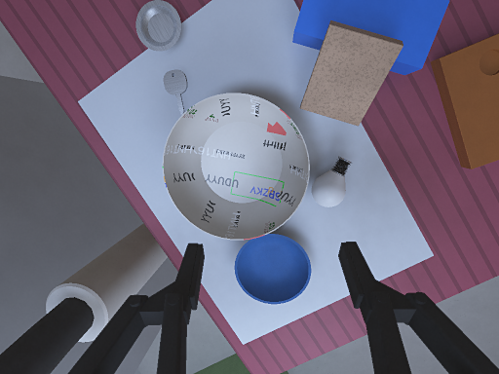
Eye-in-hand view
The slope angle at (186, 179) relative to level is 55°.
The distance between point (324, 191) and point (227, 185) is 11.3 cm.
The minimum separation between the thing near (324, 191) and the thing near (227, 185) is 1.7 cm.
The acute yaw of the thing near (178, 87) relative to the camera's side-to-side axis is 80°.
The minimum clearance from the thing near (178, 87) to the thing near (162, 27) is 2.1 cm.
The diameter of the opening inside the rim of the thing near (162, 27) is 4.1 cm.
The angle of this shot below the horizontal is 77°.
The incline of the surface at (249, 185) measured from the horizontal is 0°.
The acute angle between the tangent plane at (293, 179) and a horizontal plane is 55°.
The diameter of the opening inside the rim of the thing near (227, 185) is 14.7 cm.
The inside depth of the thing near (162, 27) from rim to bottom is 0.6 cm.
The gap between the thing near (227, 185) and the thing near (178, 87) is 3.0 cm.
